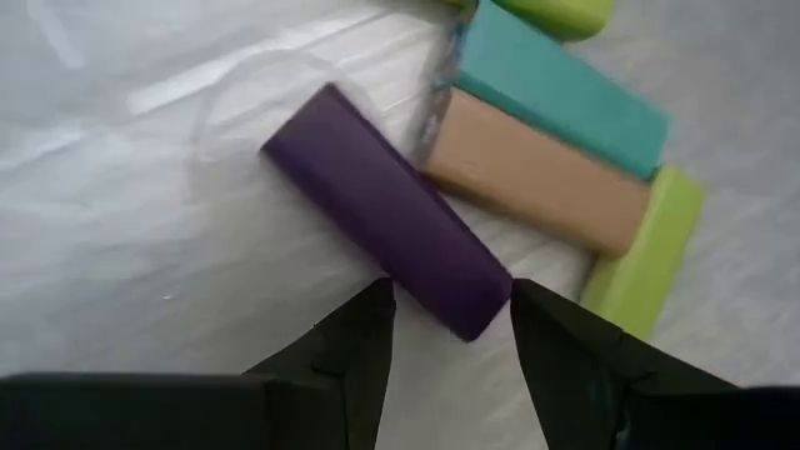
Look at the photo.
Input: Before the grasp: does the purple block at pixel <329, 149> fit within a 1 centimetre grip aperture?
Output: no
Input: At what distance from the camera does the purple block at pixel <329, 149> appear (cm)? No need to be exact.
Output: around 10 centimetres
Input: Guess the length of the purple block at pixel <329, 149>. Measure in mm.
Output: around 73 millimetres
